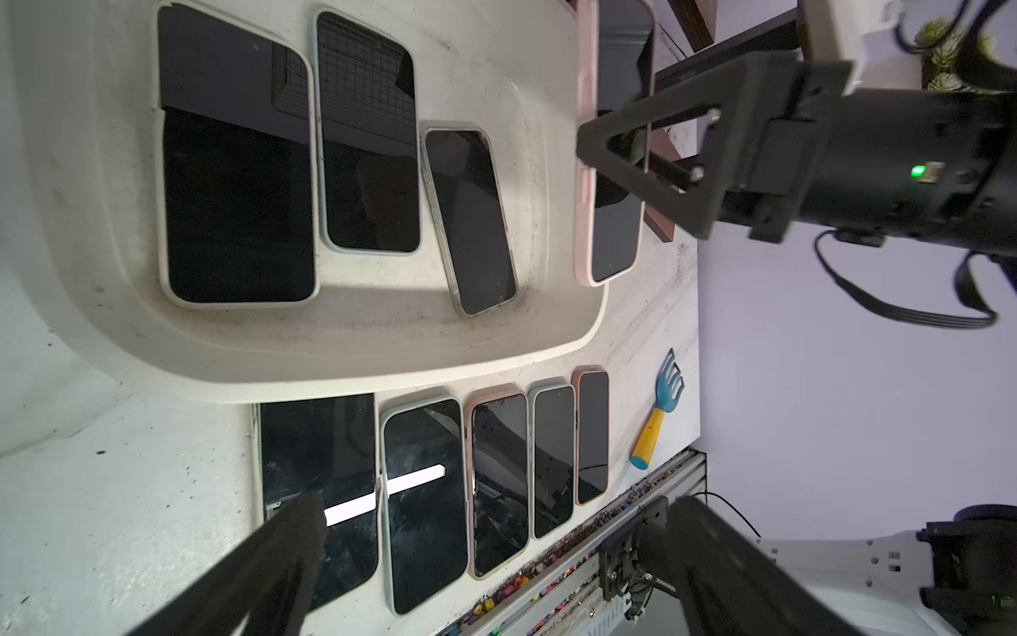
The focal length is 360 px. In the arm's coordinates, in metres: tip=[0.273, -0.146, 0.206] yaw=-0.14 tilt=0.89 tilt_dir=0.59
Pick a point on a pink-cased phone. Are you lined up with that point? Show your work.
Pink-cased phone: at (611, 232)
Going straight down, the gripper lands at: (307, 414)
Gap right in the picture: about 0.133 m
Gap up in the picture: about 0.108 m
Picture right, in the arm's axes = (cos(yaw), sin(yaw)) = (cos(-0.14), sin(-0.14)) = (0.990, -0.140)
Picture up, in the arm's axes = (-sin(yaw), cos(yaw)) = (0.140, 0.990)
Move = gap right * picture right + gap up * picture up = 0.133 * (0.990, -0.140) + 0.108 * (0.140, 0.990) = (0.147, 0.088) m
Target = tip + move = (0.273, -0.146) + (0.147, 0.088) = (0.420, -0.058) m
Length of the move = sqrt(0.147^2 + 0.088^2) = 0.171 m
Lined up (within 0.02 m)? 0.171 >= 0.02, so no
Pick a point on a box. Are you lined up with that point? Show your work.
Box: at (385, 341)
Going straight down, the gripper lands at: (307, 414)
Gap right in the picture: about 0.050 m
Gap up in the picture: about 0.043 m
Picture right, in the arm's axes = (cos(yaw), sin(yaw)) = (cos(-0.14), sin(-0.14)) = (0.990, -0.140)
Picture up, in the arm's axes = (-sin(yaw), cos(yaw)) = (0.140, 0.990)
Move = gap right * picture right + gap up * picture up = 0.050 * (0.990, -0.140) + 0.043 * (0.140, 0.990) = (0.056, 0.036) m
Target = tip + move = (0.273, -0.146) + (0.056, 0.036) = (0.329, -0.110) m
Length of the move = sqrt(0.056^2 + 0.036^2) = 0.067 m
Lined up (within 0.02 m)? 0.067 >= 0.02, so no
